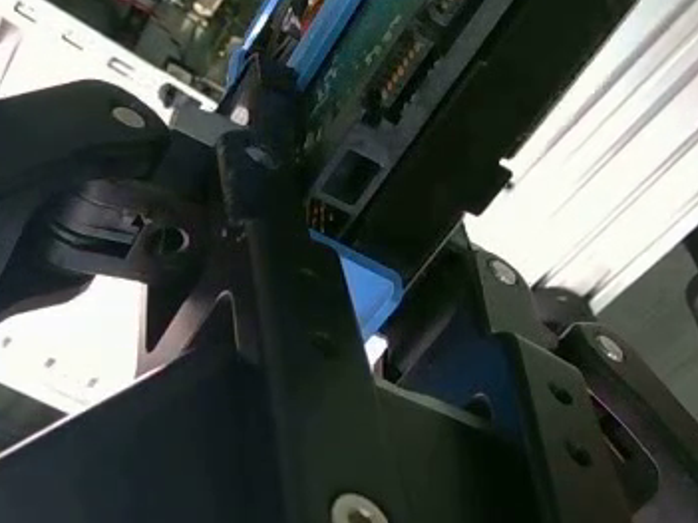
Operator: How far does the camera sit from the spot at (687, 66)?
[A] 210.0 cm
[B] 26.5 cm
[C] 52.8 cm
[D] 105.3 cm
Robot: [C]
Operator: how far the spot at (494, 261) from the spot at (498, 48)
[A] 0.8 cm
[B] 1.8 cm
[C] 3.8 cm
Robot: [C]
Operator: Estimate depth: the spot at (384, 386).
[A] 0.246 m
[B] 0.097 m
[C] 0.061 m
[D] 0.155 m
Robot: [B]
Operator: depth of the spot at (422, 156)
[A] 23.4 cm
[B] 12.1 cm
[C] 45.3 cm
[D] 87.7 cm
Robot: [B]
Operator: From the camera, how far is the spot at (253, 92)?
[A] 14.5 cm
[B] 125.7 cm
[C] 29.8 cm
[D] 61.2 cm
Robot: [A]
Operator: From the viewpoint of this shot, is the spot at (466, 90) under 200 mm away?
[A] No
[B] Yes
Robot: [B]
